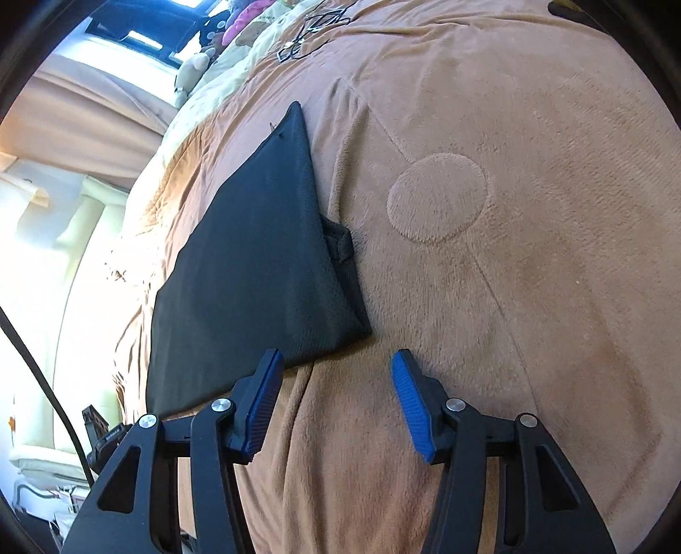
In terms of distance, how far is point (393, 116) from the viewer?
186 millimetres

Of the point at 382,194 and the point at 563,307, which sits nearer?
the point at 563,307

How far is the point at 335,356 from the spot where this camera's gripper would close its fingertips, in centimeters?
1.5

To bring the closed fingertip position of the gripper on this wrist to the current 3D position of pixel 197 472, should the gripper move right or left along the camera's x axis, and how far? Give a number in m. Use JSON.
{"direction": "left", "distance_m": 0.036}

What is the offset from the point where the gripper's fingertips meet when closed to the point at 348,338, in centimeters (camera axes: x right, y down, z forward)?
(0.4, -1.2, 1.0)

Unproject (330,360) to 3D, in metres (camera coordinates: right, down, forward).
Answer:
(-0.004, 0.038, 0.144)

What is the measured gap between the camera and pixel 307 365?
15.4 cm

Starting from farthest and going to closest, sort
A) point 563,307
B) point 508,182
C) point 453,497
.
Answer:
point 508,182 → point 563,307 → point 453,497

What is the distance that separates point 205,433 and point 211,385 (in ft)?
0.619

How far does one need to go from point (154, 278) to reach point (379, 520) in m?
0.898

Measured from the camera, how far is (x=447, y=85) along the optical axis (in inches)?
6.35

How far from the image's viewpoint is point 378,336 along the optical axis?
0.131m

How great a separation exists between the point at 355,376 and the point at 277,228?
0.140 metres

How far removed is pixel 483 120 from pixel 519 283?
0.114 m

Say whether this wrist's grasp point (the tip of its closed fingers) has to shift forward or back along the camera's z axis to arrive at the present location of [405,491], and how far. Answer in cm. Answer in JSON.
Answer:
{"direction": "back", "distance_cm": 3.9}

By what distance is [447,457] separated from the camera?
6.2 cm

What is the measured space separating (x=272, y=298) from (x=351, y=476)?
0.434 feet

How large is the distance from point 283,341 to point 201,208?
0.426 meters

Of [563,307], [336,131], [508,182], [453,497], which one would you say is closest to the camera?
[453,497]

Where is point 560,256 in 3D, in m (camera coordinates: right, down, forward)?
(0.093, -0.014, 0.085)

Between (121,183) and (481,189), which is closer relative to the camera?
(481,189)

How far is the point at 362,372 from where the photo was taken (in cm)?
12.9

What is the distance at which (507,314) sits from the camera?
9.4 cm

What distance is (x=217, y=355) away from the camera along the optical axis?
0.232 meters

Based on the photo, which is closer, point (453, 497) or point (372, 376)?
point (453, 497)

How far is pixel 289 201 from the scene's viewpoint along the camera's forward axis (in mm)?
219

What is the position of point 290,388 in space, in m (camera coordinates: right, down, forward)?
(-0.030, 0.060, 0.158)
